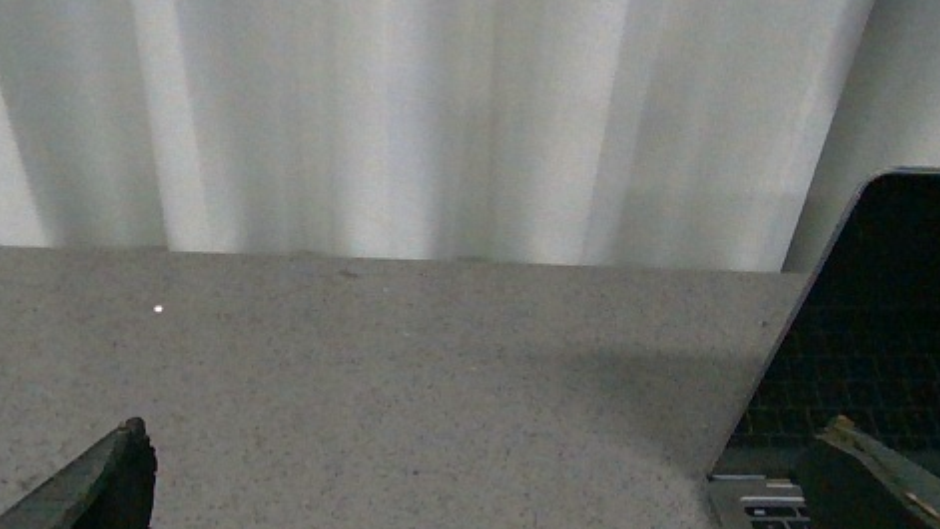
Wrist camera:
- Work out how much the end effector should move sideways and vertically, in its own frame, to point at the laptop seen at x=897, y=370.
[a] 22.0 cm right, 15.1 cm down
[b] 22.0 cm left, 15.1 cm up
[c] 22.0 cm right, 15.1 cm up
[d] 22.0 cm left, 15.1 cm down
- [a]
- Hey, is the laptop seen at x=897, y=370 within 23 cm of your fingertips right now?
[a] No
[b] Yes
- [a]
